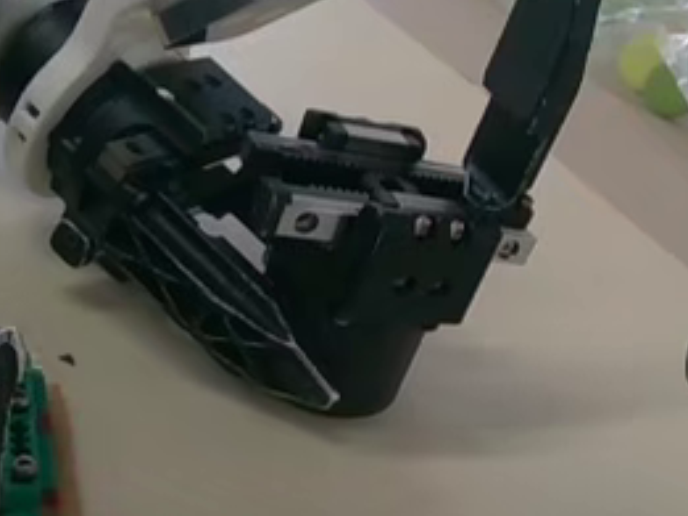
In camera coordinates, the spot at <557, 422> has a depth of 0.291 m.
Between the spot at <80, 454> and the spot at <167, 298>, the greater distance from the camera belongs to the spot at <167, 298>.
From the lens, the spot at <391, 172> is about 0.259 m away.
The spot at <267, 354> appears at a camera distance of 0.261 m.
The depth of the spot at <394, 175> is 0.259 m.
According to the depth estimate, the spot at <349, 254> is 0.251 m from the camera.
